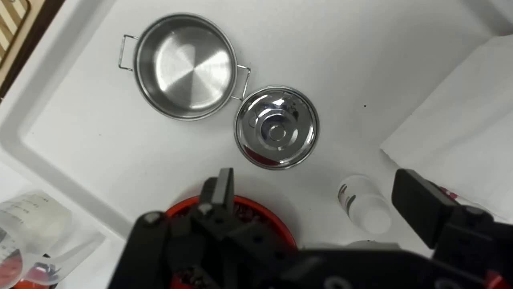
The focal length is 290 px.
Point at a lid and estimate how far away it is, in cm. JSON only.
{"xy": [277, 119], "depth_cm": 32.4}
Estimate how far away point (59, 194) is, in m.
0.35
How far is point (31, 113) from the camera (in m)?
0.34
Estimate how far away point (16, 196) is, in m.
0.37
